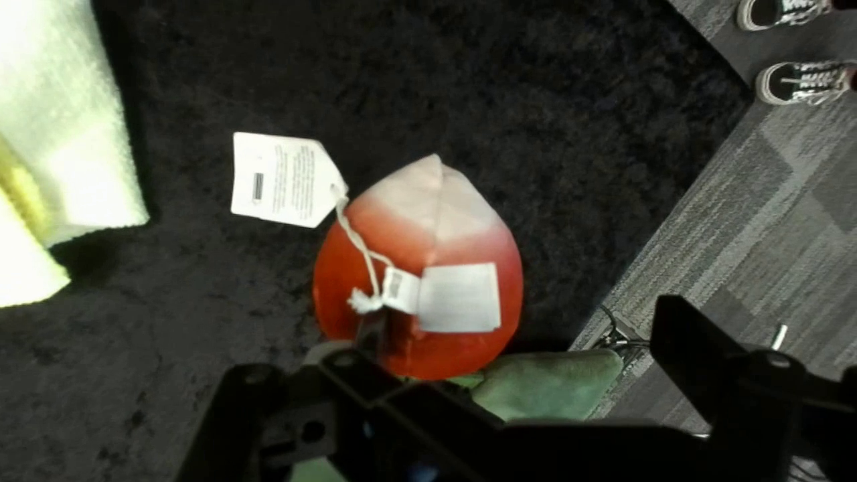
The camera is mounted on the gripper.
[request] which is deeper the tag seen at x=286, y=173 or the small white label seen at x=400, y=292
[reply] The tag
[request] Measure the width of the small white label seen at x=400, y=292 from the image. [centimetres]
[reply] 1.1 centimetres
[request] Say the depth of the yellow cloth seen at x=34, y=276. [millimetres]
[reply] 164 millimetres
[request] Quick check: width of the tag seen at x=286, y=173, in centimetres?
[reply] 3.3 centimetres
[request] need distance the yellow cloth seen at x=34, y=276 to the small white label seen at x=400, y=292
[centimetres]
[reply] 12.5 centimetres
